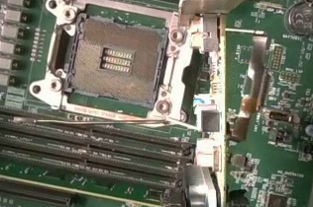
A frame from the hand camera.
| the CPU socket located at 110,52 distance to camera (meters) | 0.251 |
| dist the CPU socket located at 110,52 to the green motherboard located at 283,91 (meters) | 0.116 |
| breadth of the CPU socket located at 110,52 (meters) | 0.087 |
